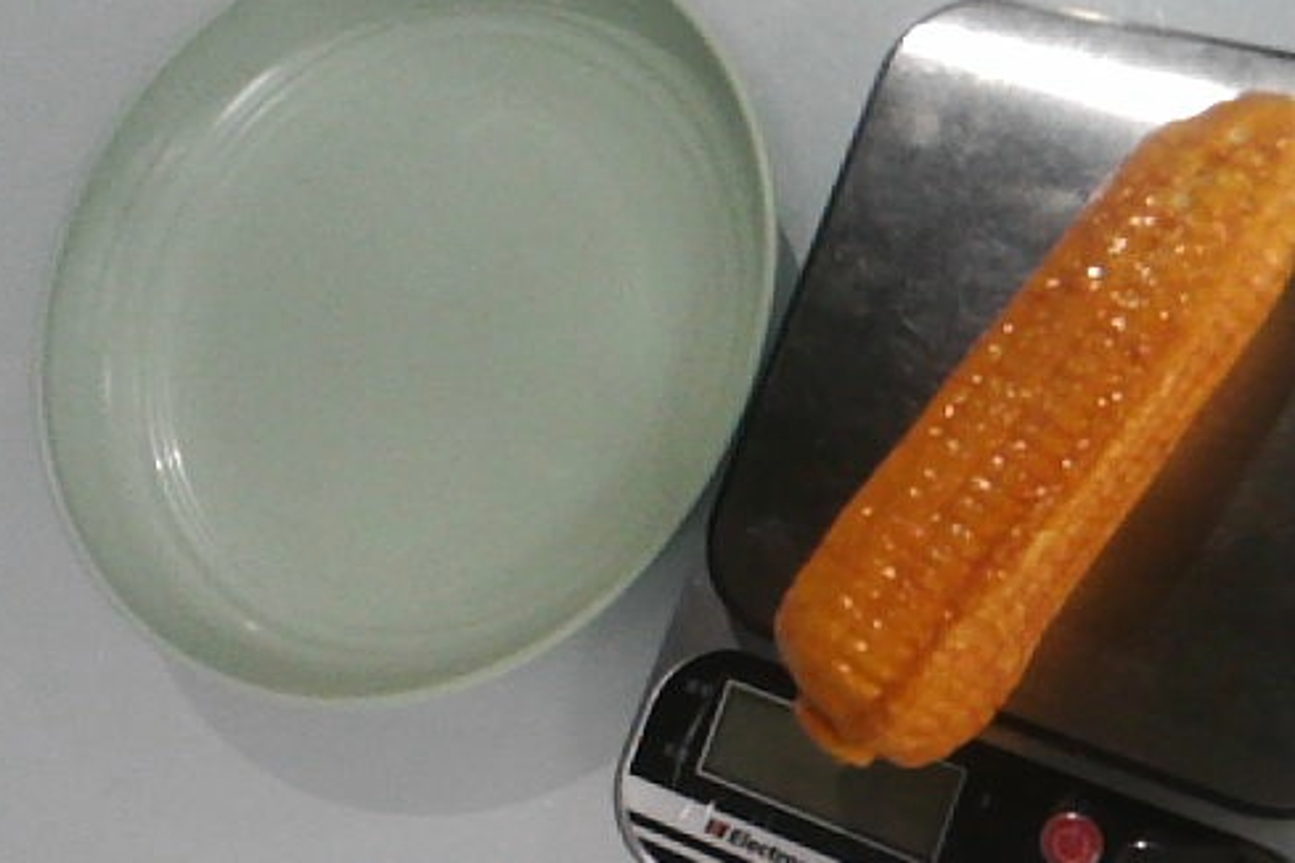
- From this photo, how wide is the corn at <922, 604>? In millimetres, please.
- Roughly 38 millimetres
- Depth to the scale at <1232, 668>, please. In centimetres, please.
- Roughly 23.8 centimetres
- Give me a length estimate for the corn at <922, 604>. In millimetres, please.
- Roughly 134 millimetres
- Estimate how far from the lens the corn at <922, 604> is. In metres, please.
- Roughly 0.215 metres
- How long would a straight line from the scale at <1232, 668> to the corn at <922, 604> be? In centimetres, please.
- Roughly 6.4 centimetres
